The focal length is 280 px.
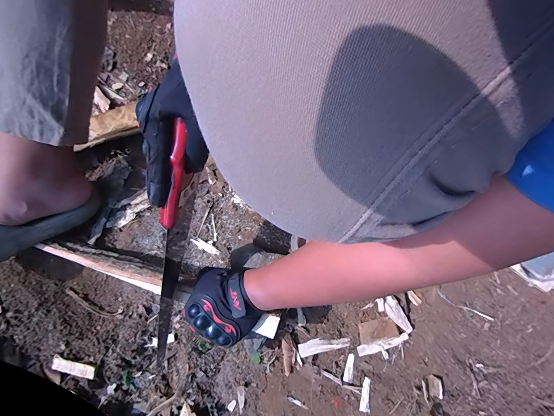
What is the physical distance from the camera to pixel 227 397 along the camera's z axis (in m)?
0.559

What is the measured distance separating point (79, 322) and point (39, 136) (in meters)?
0.366

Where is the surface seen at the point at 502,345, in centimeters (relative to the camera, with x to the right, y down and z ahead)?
(44.7, 27.3, 55.6)

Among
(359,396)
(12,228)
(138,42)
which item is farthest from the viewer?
(138,42)

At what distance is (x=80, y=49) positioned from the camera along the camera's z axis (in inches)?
14.75

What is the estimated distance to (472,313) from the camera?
53.5 centimetres

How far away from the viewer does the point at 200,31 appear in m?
0.122

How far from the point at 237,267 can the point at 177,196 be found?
18.9 centimetres

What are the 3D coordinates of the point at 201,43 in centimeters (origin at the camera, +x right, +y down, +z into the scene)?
(-3.3, -7.3, 12.4)

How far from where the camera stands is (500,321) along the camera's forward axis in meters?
0.546

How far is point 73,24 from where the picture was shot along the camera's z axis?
13.86 inches

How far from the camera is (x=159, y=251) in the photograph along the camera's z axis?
55.1cm

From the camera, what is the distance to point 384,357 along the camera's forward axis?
1.792 feet

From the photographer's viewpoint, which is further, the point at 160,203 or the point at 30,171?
the point at 30,171

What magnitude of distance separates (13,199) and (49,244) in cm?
10.4

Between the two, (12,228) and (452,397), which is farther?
(452,397)

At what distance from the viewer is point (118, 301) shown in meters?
0.567

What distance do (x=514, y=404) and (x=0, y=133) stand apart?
39.95 inches

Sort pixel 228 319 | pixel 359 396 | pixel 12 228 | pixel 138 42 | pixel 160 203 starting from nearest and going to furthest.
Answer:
pixel 160 203, pixel 228 319, pixel 12 228, pixel 359 396, pixel 138 42

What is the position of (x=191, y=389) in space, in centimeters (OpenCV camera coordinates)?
(-16.6, 35.1, 54.3)

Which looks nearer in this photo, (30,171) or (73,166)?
(30,171)

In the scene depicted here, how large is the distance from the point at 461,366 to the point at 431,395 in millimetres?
83

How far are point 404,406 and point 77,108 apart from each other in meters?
0.774
